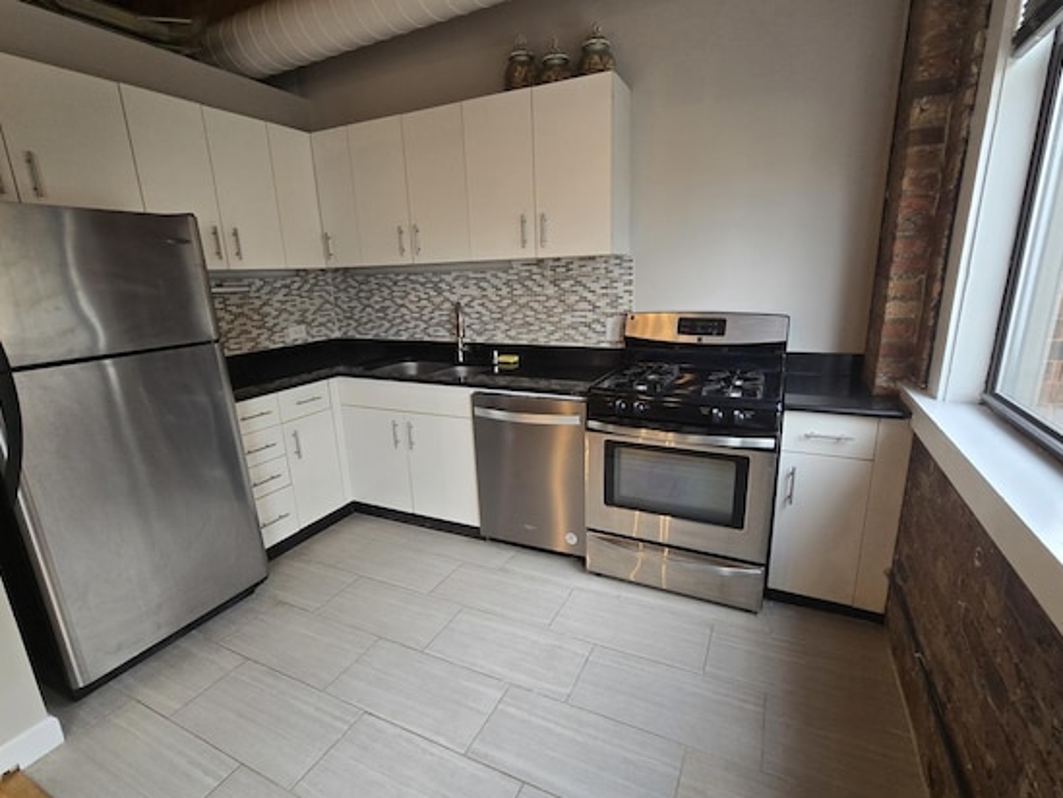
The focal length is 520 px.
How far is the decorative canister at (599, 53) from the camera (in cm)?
231.2
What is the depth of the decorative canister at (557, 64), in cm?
239.3
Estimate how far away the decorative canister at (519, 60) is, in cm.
245.1
